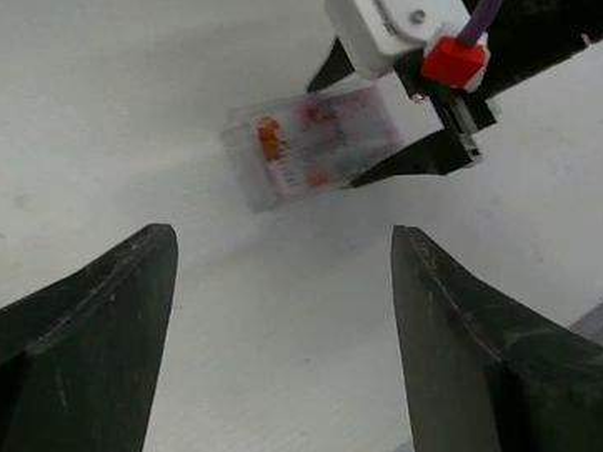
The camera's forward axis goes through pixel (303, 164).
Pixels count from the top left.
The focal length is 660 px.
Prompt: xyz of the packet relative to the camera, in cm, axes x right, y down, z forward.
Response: (0.3, -1.1, 40.3)

